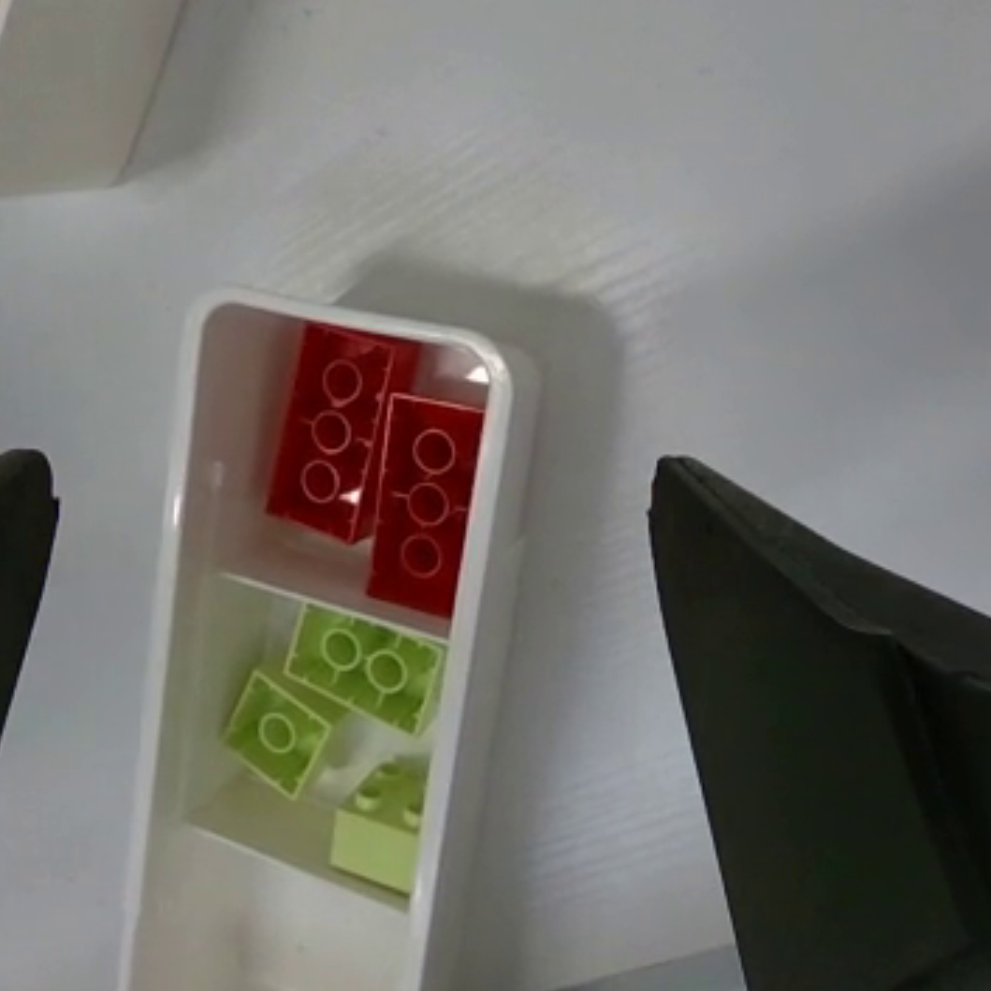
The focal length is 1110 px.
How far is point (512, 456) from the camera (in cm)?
29.7
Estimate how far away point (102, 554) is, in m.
0.41
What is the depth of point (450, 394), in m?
0.34
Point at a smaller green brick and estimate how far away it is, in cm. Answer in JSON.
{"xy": [380, 821], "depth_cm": 33.0}
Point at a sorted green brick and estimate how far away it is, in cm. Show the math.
Location: (380, 669)
Edge pixels: (352, 709), (380, 627)
Size in pixels = √((380 − 352)² + (709 − 627)²) = 87 px
Real size ≈ 2.8 cm
Distance = focal length × real size / size in pixels = 1110 × 2.8 / 87 = 35.7 cm
